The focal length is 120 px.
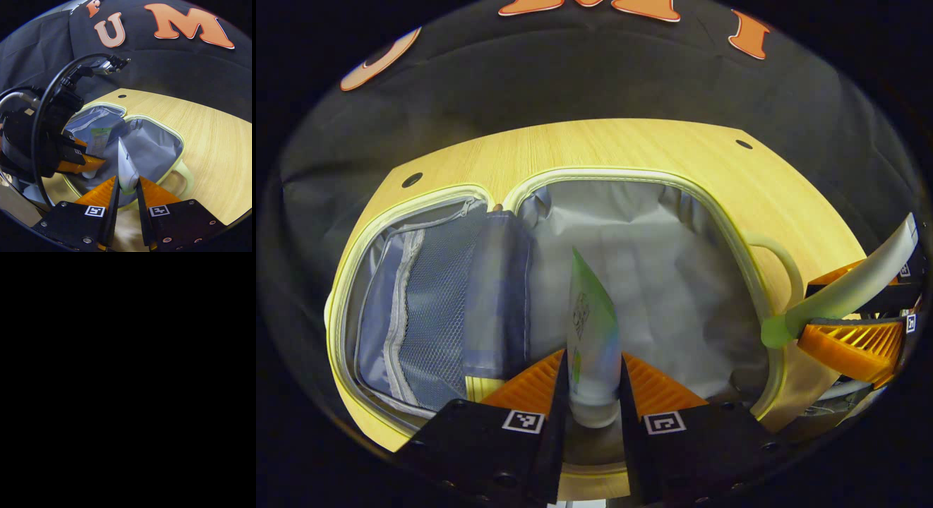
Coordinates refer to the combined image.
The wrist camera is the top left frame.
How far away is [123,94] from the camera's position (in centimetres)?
65.6

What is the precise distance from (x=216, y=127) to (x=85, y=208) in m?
0.475

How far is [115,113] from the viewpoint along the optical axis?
0.397m

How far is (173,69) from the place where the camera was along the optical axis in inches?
16.56

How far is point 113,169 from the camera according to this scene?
10.10 inches

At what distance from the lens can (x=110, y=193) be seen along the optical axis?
0.304 feet

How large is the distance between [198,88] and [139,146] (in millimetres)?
400

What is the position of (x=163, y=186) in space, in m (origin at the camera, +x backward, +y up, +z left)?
(-0.210, -0.153, -0.084)

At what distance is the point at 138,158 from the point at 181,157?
4.58 inches

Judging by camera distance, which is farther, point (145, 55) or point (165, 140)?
point (145, 55)

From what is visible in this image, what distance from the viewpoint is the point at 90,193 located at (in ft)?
0.290

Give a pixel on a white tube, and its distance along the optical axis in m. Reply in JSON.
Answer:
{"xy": [125, 168], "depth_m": 0.116}

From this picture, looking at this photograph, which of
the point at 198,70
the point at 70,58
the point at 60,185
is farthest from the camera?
the point at 70,58

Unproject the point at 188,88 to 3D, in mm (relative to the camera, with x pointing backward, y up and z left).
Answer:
(-440, 202, -293)

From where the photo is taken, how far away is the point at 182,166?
200mm

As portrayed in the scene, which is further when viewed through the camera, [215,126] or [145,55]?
[145,55]

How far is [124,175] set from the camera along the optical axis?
114 millimetres

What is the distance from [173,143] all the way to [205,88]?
35.2 cm
